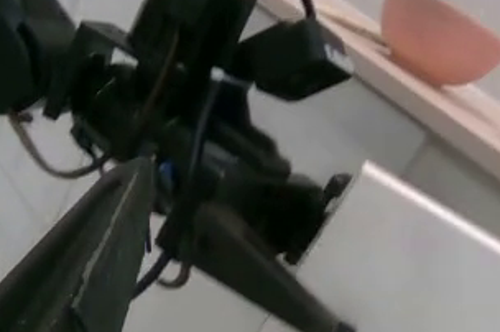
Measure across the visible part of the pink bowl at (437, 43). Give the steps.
Real span: about 12.3 cm
Edge pixels: (384, 10), (486, 73)
Span in the image = sqrt((486 - 384)^2 + (73 - 10)^2) = 120 px
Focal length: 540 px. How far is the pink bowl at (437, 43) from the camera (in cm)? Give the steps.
Depth = focal length * real span / span in the image = 540 * 12.3 / 120 = 55.4 cm
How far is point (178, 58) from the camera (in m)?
0.28
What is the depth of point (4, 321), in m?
0.08
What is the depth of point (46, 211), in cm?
79.1
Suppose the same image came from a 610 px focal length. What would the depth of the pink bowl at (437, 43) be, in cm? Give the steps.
Depth = focal length * real span / span in the image = 610 * 12.3 / 120 = 62.5 cm
